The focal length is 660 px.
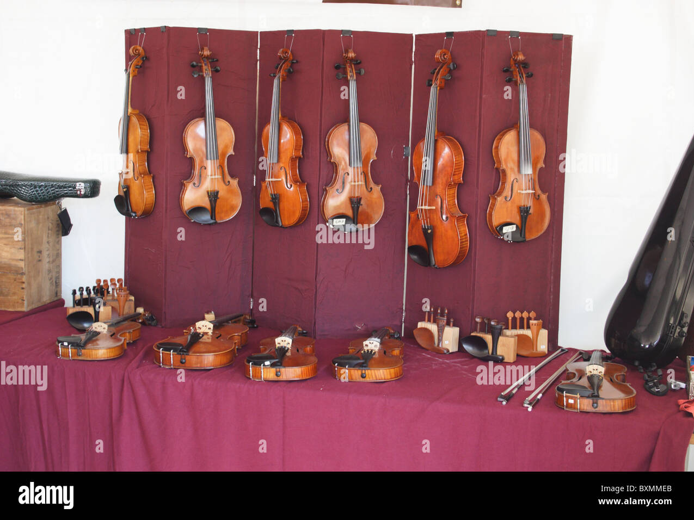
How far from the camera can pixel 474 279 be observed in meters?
3.46

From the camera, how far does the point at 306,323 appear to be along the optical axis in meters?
3.77

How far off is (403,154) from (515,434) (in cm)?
168

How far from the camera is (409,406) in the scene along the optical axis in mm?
2833

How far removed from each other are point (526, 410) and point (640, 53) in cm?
235

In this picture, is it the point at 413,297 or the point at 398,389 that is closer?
the point at 398,389

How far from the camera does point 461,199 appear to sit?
346 centimetres

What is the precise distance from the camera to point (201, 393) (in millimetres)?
3016

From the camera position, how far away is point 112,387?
3.10 metres

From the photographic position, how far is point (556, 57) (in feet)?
11.1

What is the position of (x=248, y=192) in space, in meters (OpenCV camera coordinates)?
(-0.59, -0.40, 3.95)

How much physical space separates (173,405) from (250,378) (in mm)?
385

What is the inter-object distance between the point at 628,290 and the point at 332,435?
60.7 inches

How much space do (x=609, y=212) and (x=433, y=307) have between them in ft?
4.15

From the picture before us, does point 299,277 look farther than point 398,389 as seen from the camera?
Yes

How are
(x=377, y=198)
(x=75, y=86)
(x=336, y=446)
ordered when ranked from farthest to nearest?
(x=75, y=86), (x=377, y=198), (x=336, y=446)

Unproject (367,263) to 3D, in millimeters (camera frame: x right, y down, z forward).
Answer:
(117, 20, 3764)

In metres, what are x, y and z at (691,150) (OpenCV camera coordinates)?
(1.58, -0.50, 3.06)

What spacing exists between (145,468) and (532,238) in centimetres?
220

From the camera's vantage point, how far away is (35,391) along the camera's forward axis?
3170 millimetres

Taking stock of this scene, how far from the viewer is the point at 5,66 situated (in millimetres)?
4552

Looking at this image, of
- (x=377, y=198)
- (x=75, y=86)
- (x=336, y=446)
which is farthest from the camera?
(x=75, y=86)
